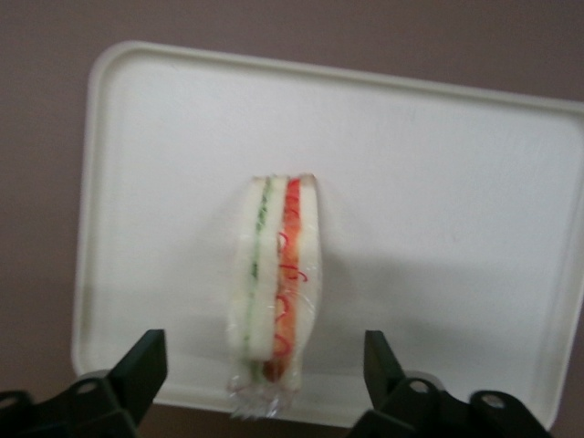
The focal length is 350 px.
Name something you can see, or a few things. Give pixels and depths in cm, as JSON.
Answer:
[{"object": "tray", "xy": [438, 209], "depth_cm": 26.7}, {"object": "sandwich", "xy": [274, 291], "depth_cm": 20.5}]

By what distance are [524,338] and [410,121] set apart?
19.2 cm

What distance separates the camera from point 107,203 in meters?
0.268

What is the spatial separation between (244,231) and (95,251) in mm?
137

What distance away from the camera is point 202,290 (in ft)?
0.902

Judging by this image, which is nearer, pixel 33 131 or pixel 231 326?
pixel 231 326

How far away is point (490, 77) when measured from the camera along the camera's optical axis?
10.06 inches

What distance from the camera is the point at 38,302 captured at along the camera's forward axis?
0.279 m

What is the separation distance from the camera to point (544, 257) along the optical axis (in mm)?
270

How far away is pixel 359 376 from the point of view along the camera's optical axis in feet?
0.925

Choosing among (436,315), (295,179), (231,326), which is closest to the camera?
(231,326)

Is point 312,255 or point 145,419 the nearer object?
point 312,255

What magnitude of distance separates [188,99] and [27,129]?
124 millimetres

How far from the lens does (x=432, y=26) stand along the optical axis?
0.252 meters

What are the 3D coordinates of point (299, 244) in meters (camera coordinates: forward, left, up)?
(0.211, -0.003, -0.012)

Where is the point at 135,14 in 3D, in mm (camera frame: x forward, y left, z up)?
(255, 115, 152)

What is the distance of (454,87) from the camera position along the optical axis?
256 mm

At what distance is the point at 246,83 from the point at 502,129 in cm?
19.1
